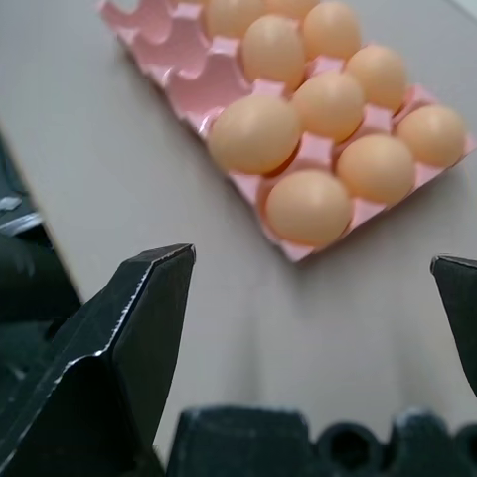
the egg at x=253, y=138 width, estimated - 5 cm.
